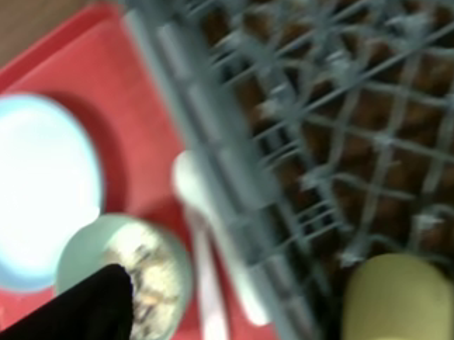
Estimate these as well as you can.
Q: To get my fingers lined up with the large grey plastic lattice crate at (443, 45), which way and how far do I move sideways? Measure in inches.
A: 4.5 in to the right
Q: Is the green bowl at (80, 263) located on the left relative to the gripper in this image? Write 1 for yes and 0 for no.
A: 1
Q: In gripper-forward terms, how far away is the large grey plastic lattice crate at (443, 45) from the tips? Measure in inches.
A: 10.7 in
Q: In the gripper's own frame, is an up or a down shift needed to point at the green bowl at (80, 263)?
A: down
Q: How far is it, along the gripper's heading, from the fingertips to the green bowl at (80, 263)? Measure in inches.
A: 9.4 in
